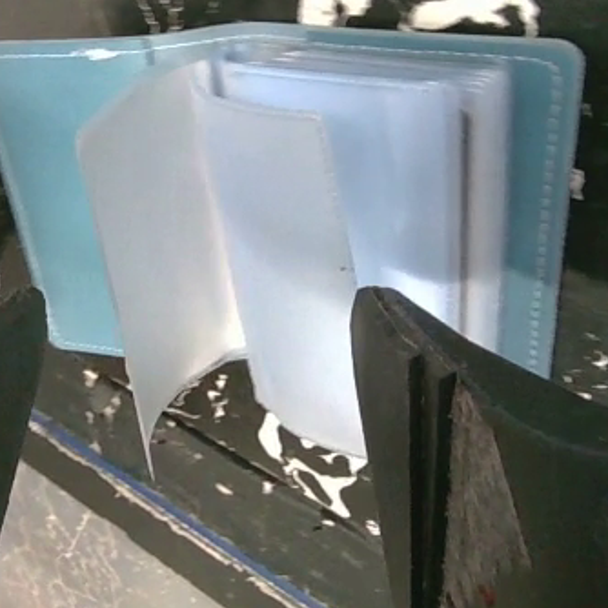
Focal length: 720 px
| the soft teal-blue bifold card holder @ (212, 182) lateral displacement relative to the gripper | right: 0.3 cm |
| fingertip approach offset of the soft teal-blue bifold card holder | 4.2 cm |
